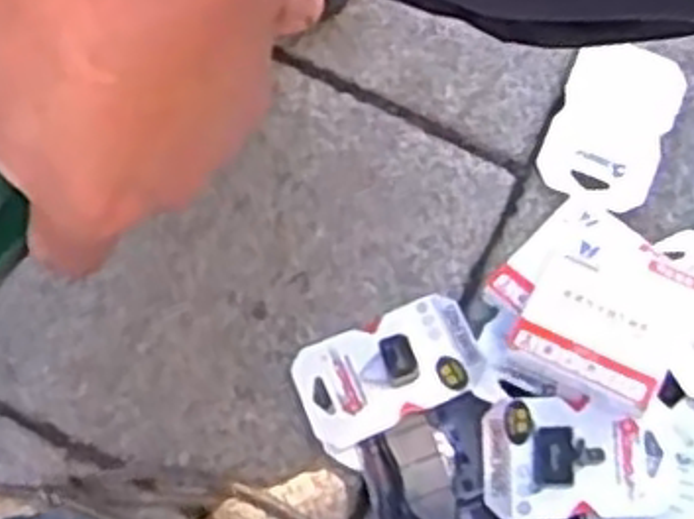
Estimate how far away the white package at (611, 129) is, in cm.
68.9
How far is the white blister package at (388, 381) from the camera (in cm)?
64.8
